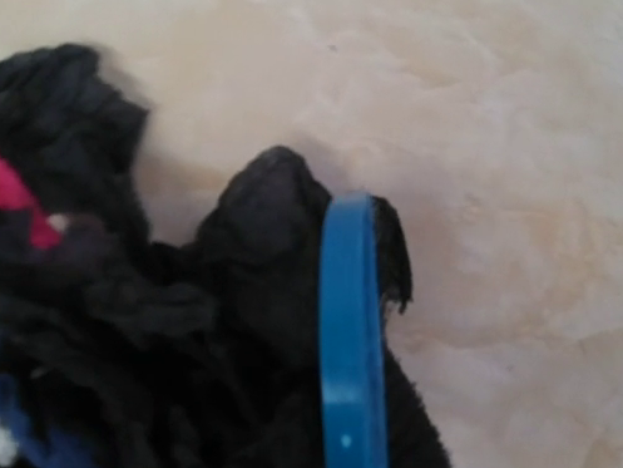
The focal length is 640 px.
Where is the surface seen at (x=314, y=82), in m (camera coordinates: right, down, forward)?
(0.001, -0.050, 0.209)

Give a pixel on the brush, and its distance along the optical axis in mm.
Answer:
(352, 372), 108 mm

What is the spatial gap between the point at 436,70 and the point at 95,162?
0.404 ft

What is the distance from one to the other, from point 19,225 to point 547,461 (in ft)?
0.556

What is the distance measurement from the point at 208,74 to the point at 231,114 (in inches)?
0.62

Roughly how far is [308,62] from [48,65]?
8.3 cm

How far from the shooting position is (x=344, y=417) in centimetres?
10.8

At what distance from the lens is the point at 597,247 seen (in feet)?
0.716

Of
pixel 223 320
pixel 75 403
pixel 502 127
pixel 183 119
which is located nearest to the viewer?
pixel 75 403

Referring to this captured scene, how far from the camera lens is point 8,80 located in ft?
0.586

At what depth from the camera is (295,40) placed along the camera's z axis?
8.33 inches

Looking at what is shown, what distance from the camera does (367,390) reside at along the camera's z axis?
108mm

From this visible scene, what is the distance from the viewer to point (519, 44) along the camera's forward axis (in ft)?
0.771

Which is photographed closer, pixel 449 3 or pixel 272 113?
pixel 272 113

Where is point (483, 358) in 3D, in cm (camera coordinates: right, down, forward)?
(5.4, 3.9, 19.6)

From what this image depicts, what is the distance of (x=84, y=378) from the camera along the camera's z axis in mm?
129

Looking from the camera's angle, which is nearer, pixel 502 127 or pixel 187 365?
pixel 187 365

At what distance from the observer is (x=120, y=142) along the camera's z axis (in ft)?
0.586
